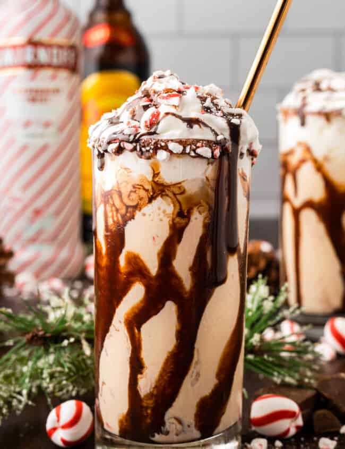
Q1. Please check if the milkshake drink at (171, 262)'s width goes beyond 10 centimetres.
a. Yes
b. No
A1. b

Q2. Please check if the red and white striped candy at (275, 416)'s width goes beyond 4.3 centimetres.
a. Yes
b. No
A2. b

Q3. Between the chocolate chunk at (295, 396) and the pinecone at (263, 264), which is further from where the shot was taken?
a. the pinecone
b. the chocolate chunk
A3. a

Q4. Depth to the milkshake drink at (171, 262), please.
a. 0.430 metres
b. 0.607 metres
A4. a

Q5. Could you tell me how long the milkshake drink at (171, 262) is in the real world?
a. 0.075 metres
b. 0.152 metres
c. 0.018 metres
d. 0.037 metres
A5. b

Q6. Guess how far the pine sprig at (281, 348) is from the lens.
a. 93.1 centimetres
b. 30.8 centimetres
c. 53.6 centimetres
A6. c

